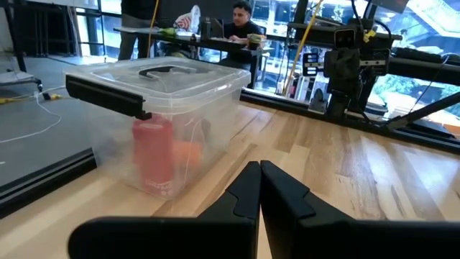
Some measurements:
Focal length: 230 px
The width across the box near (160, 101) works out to 251 mm.
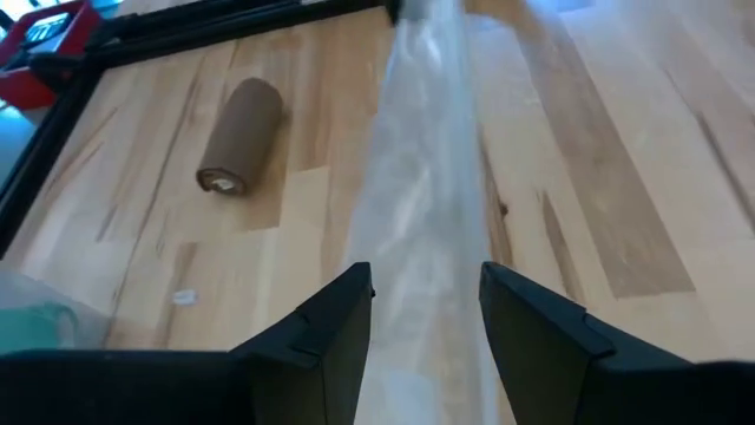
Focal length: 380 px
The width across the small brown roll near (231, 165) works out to 48 mm.
